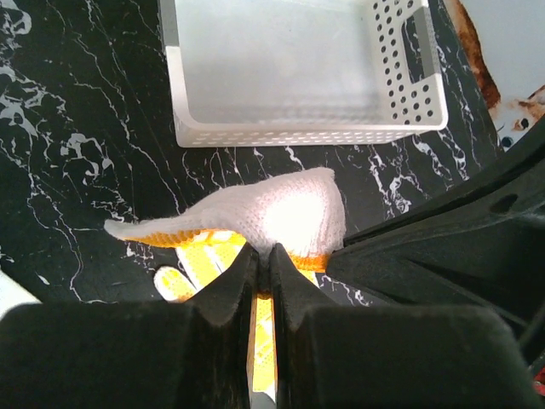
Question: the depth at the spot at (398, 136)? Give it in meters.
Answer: 0.391 m.

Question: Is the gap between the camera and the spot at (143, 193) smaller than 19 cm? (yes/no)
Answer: No.

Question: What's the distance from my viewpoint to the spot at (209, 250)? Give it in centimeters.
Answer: 32.1 cm.

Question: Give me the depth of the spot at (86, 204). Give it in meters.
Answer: 0.285 m.

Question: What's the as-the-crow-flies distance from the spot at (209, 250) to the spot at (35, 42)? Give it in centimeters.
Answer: 23.5 cm.

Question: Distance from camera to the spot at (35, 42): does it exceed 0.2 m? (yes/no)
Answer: Yes.

